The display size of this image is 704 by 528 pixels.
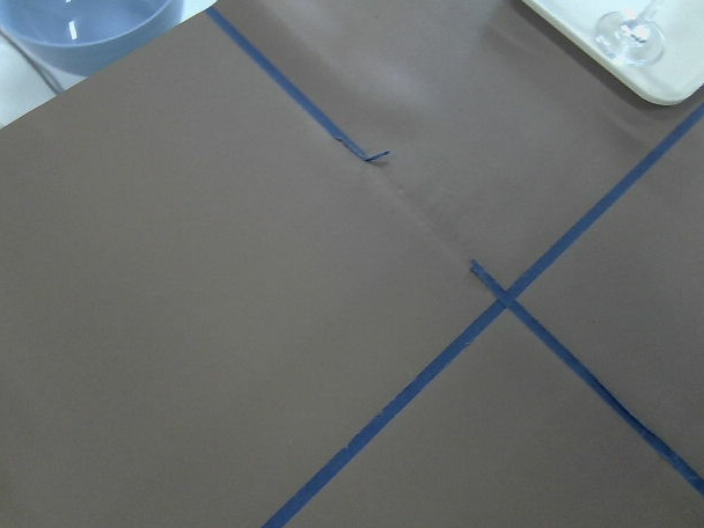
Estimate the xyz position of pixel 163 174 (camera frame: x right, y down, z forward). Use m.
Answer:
(-0.160, -0.076, 0.460)

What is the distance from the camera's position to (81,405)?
0.386 metres

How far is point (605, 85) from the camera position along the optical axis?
1.675 ft

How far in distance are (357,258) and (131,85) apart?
0.875 feet

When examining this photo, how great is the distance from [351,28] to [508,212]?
0.241m

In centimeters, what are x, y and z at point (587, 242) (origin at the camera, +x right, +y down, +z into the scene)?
(19.7, -1.8, 44.7)

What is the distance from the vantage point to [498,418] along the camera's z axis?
391mm

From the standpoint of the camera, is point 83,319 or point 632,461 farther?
point 83,319

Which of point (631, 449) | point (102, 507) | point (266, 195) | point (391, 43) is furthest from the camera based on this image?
point (391, 43)

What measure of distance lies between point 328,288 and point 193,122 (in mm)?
198

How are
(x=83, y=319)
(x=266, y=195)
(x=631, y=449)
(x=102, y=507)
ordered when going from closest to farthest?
(x=102, y=507) < (x=631, y=449) < (x=83, y=319) < (x=266, y=195)

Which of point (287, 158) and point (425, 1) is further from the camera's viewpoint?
point (425, 1)

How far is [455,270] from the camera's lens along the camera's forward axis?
43.4 centimetres

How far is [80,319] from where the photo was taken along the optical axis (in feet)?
1.347

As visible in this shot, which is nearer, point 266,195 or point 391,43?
point 266,195

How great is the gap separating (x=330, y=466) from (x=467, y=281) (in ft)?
0.573

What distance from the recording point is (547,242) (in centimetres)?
44.6

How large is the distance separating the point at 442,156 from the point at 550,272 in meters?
0.136

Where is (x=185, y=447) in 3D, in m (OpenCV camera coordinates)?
(-0.116, 0.128, 0.378)

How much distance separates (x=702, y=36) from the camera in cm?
53.7

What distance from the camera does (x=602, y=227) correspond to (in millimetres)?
453

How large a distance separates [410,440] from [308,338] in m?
0.105

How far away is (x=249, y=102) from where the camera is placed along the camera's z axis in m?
0.491
